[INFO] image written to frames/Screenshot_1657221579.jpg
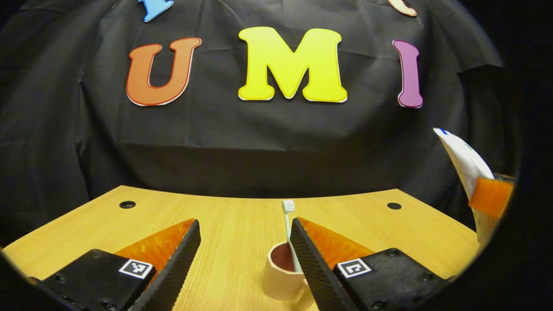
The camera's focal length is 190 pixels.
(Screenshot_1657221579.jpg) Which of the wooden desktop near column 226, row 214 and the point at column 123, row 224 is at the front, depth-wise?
Pretty sure it's the point at column 123, row 224.
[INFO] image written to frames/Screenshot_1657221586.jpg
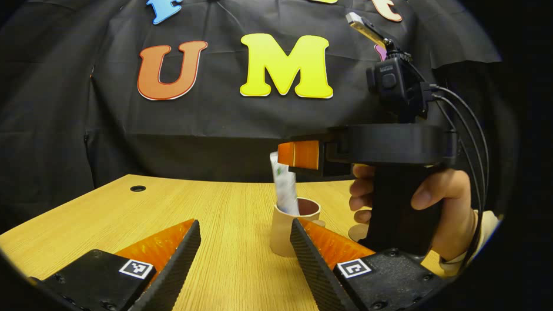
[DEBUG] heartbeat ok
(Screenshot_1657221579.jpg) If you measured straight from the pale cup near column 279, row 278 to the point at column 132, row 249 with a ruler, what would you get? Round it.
Looks like 0.18 m.
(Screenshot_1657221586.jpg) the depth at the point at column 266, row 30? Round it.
Close to 0.59 m.
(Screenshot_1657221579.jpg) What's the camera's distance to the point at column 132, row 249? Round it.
It's roughly 0.07 m from the lens.
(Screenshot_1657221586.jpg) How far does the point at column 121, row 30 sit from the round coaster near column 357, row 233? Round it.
The distance is about 1.17 m.
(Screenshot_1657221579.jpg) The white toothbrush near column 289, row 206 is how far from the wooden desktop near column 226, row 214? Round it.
That's roughly 0.28 m.
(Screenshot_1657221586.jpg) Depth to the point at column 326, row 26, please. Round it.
It's 0.61 m away.
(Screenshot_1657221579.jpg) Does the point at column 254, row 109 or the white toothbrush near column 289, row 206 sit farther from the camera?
The point at column 254, row 109 sits farther back.
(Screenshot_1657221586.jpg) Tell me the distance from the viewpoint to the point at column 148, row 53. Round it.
I'd say 0.53 m.
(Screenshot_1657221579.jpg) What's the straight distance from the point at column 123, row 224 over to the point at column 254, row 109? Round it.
About 0.51 m.
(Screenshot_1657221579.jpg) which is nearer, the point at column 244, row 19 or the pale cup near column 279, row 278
The nearer one is the pale cup near column 279, row 278.
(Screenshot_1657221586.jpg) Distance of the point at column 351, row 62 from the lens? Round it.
0.65 m or so.
